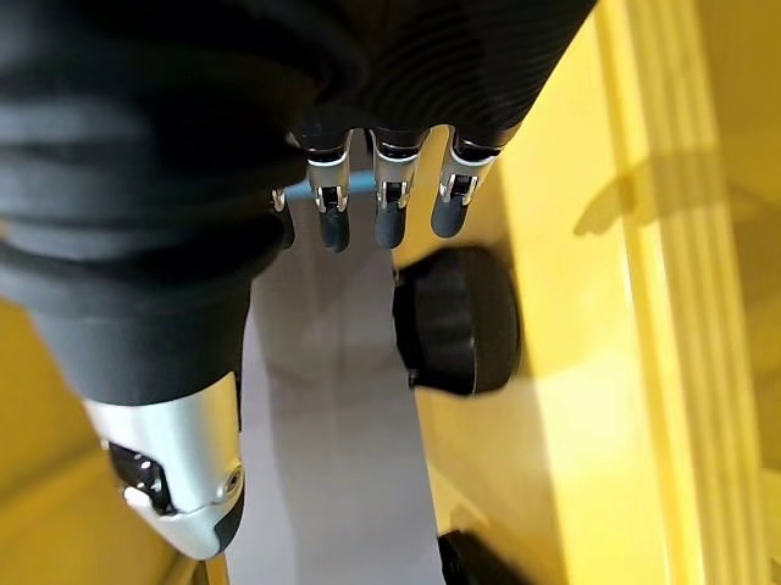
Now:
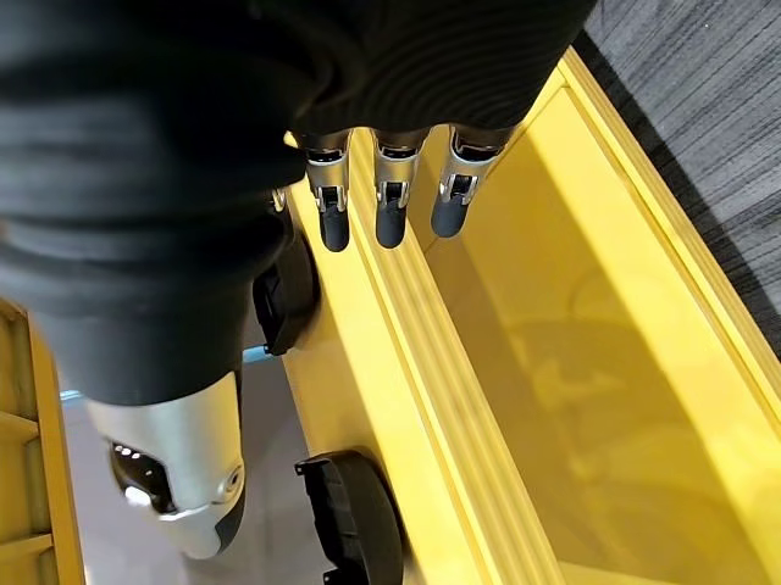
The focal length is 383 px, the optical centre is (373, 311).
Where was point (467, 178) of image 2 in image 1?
on the gripper
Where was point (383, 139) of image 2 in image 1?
on the gripper
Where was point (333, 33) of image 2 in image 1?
on the gripper
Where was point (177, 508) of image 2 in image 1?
on the gripper
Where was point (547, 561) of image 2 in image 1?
[744, 384]
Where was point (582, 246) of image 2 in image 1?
out of view
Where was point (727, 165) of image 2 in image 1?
out of view
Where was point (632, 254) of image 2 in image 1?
out of view
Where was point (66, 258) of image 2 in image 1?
on the gripper
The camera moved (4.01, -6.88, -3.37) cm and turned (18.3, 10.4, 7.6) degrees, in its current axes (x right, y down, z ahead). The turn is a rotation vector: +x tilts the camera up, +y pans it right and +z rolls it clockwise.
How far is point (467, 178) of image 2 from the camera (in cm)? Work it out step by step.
In image 1: it moves with the camera, so can't triangulate
Depth by eye ≈ 13.5 cm
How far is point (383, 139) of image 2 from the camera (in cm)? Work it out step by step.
In image 1: it moves with the camera, so can't triangulate
Depth by eye ≈ 12.6 cm
